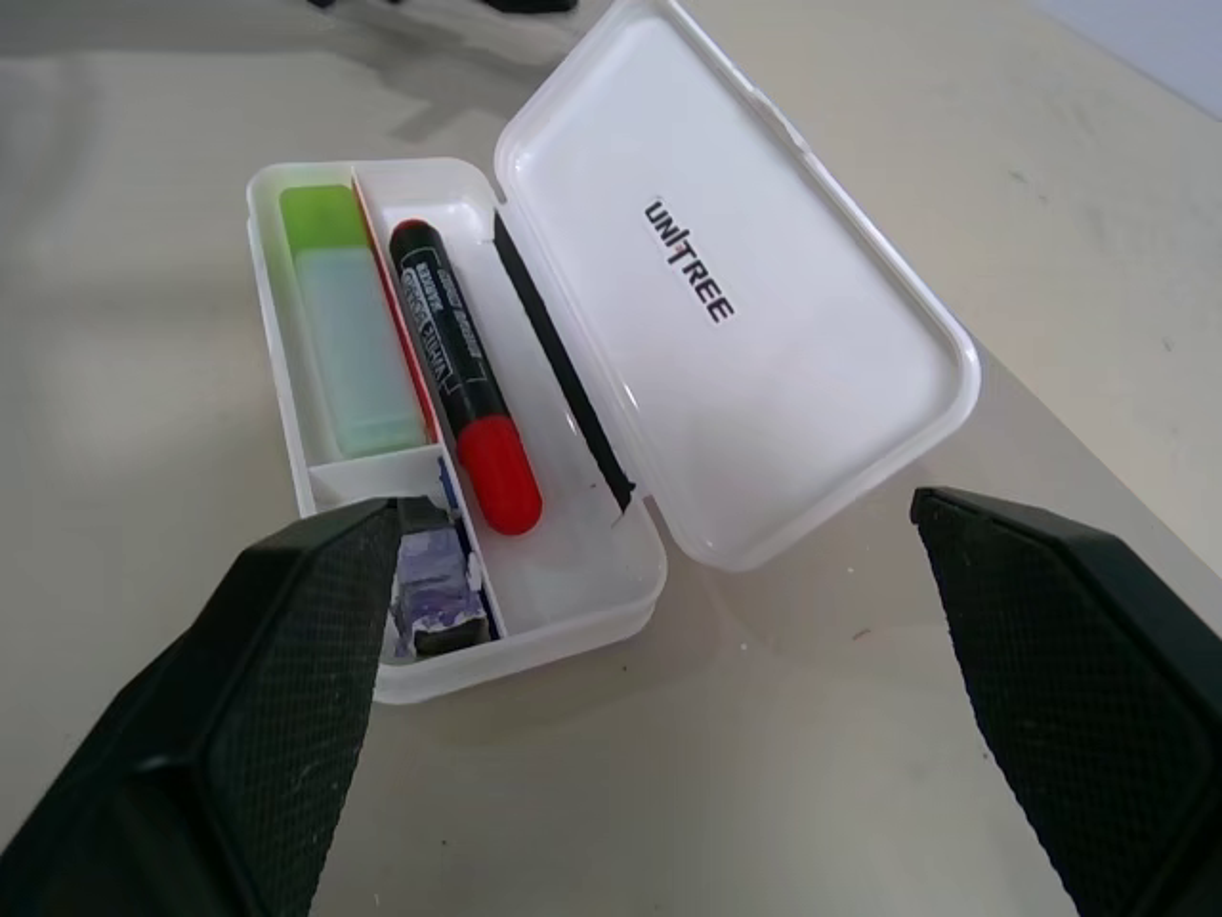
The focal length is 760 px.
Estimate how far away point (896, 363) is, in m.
0.175
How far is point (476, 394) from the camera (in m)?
0.226
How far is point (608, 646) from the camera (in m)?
0.198
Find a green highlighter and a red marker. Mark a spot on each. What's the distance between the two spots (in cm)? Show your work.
Green highlighter: pixel (363, 367), depth ≈ 23.3 cm
Red marker: pixel (434, 306), depth ≈ 24.7 cm
Offset in the image plane ≈ 2.9 cm
Depth offset = 24.7 − 23.3 = 1.4 cm
Total distance = √(offset in the image plane² + depth offset²) = √(2.9² + 1.4²) = 3.2 cm
